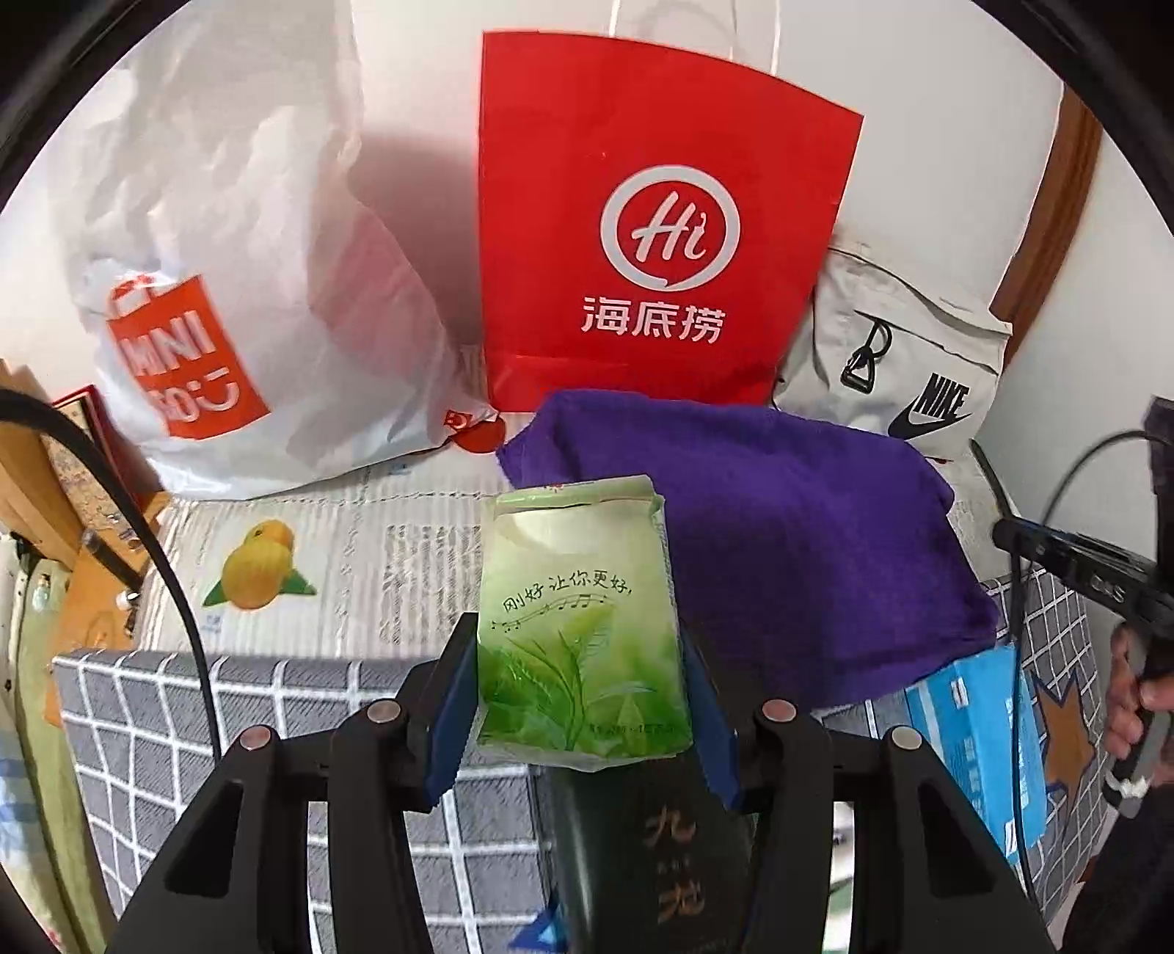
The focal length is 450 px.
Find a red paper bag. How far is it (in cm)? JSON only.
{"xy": [662, 194], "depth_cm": 20.7}
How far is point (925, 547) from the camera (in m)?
0.295
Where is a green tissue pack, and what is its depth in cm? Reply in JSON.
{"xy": [580, 680], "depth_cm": 10.2}
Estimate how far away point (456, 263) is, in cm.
34.6
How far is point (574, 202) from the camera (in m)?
0.211
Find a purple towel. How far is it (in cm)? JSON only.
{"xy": [821, 564], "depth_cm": 28.1}
